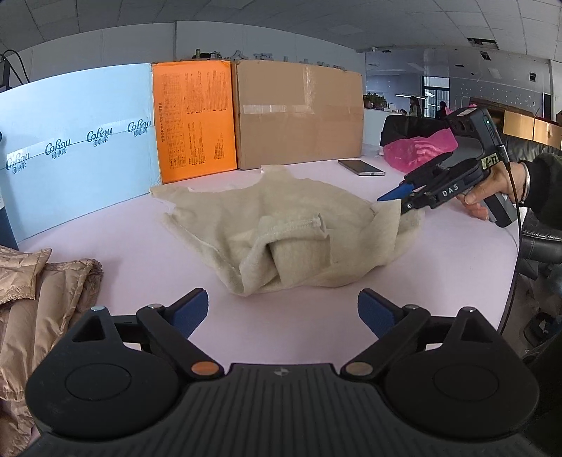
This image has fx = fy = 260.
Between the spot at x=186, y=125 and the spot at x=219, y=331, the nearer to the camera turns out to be the spot at x=219, y=331.
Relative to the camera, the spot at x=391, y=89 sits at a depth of 5.23 m.
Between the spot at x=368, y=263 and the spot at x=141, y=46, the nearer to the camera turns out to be the spot at x=368, y=263.
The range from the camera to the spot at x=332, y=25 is 3.58 m.
